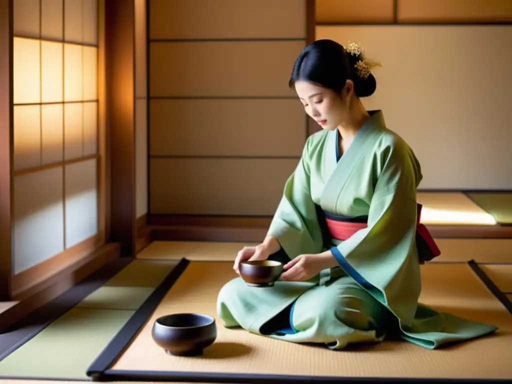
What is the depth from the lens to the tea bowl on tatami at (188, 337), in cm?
258.4
